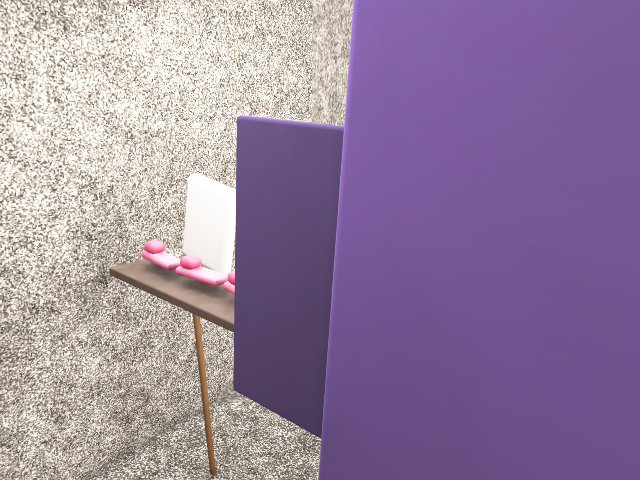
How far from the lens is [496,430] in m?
0.633

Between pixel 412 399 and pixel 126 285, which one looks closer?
pixel 412 399

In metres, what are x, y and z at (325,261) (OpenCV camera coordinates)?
(0.009, 0.035, 0.814)

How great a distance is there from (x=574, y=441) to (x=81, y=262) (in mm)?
1610

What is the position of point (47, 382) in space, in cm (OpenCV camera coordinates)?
(-94.4, 49.3, 171.6)

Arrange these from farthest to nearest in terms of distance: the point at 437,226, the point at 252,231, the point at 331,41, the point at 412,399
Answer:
the point at 331,41 → the point at 252,231 → the point at 412,399 → the point at 437,226

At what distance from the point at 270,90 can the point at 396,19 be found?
5.717 feet

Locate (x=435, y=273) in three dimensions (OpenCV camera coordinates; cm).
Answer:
(15.0, 4.3, 64.2)

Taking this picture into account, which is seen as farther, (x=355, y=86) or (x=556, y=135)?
(x=355, y=86)

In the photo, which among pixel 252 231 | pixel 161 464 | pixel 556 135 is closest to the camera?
pixel 556 135

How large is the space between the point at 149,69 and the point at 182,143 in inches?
11.79

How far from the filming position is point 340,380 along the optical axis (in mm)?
778

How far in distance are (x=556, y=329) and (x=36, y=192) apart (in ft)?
5.048

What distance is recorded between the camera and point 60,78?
1532 millimetres

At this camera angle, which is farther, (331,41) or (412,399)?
(331,41)

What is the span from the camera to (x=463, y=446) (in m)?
0.667

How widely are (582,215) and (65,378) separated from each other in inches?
70.61

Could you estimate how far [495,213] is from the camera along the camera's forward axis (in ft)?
1.905

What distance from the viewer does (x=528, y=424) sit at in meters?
0.606

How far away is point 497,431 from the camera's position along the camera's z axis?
0.632 meters

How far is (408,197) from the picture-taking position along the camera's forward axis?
64.5 cm

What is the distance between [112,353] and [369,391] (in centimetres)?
146.1

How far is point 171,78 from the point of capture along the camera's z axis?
6.049 ft
